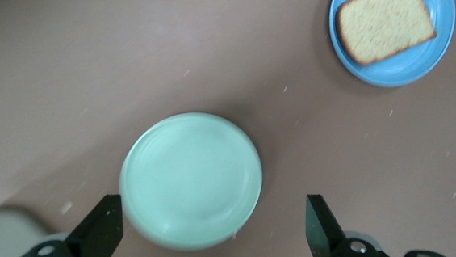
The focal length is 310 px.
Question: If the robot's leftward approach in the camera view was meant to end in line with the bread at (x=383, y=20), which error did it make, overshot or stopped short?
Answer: overshot

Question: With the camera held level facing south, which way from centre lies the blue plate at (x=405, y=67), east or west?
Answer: west

